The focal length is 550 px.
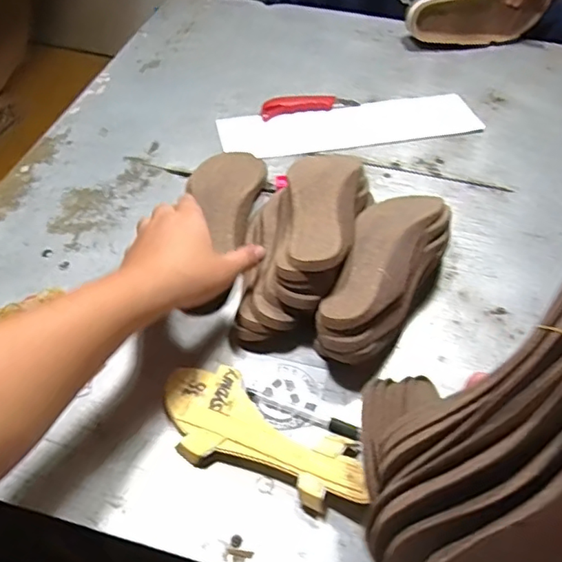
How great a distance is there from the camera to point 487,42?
1013 millimetres

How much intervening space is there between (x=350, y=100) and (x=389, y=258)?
415mm

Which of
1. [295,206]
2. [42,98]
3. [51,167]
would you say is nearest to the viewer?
[295,206]

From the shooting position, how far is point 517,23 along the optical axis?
1003mm

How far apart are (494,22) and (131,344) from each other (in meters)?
0.870

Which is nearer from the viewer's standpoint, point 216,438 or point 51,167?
point 216,438

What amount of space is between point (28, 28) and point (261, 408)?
1.669m

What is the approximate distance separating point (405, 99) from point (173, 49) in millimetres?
425

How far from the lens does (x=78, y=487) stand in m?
0.480

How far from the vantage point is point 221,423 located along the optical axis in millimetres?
508

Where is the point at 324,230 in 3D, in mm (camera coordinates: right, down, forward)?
(45, -52, 566)

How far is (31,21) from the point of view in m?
1.711

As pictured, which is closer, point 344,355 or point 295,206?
point 344,355

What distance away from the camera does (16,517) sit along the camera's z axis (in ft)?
2.808

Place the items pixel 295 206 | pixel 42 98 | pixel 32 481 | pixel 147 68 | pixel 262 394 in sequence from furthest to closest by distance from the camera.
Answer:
pixel 42 98 > pixel 147 68 > pixel 295 206 > pixel 262 394 > pixel 32 481

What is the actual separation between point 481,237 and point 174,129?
0.471 metres

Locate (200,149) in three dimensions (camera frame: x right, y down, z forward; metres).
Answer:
(-0.117, -0.191, 0.800)

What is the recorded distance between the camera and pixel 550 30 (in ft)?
3.457

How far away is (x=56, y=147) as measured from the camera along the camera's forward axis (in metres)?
0.795

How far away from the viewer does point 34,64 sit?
1745mm

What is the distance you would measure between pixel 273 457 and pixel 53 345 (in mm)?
214

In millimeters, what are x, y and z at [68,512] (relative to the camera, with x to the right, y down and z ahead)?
(-180, 196, 466)

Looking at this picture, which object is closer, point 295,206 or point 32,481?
point 32,481
